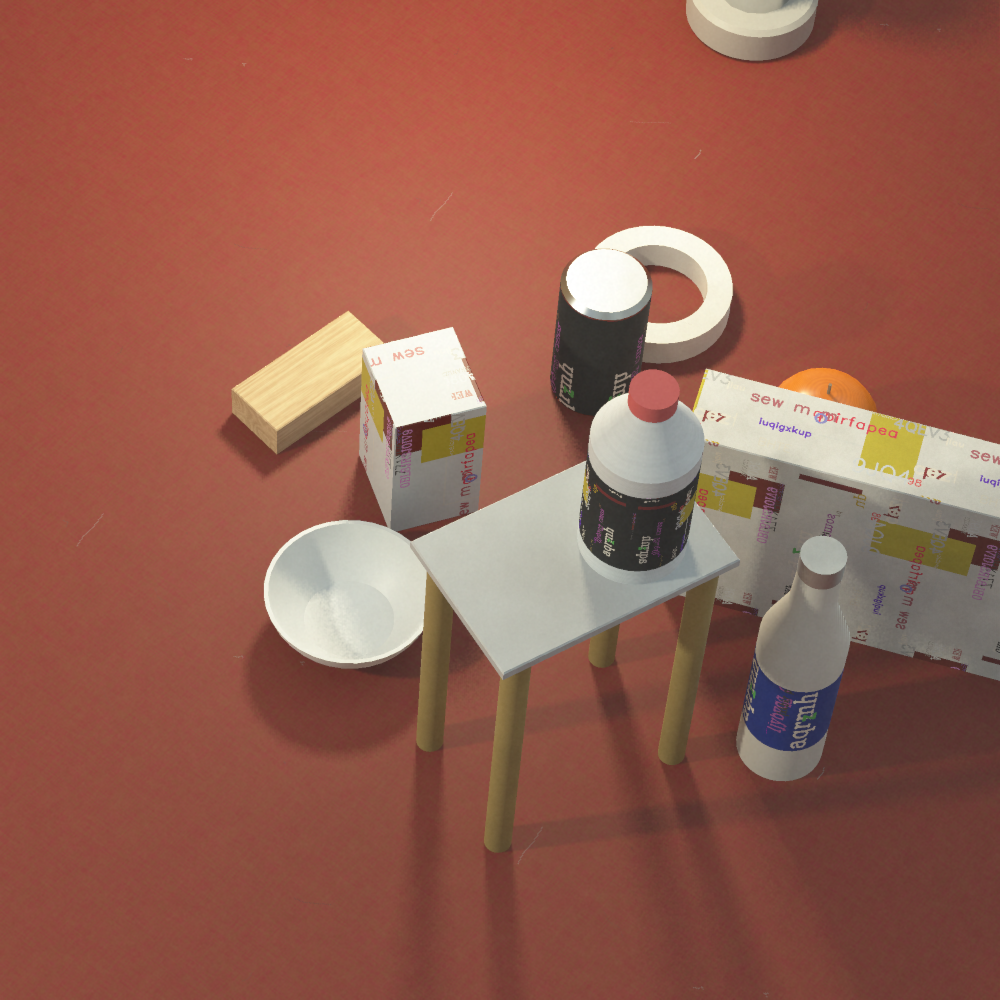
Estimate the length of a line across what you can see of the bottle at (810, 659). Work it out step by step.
Real span ~ 5.9 cm
Edge pixels: (755, 648), (843, 667)
Span in pixels = sqrt((843 - 755)**2 + (667 - 648)**2) = 90 px
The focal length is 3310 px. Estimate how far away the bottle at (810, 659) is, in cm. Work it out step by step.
Depth = focal length * real span / span in pixels = 3310 * 5.9 / 90 = 217.0 cm
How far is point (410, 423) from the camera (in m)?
2.27
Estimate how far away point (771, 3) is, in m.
2.63
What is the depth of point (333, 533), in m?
2.33
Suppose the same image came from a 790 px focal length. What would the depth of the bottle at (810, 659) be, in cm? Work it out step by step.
Depth = focal length * real span / span in pixels = 790 * 5.9 / 90 = 51.8 cm
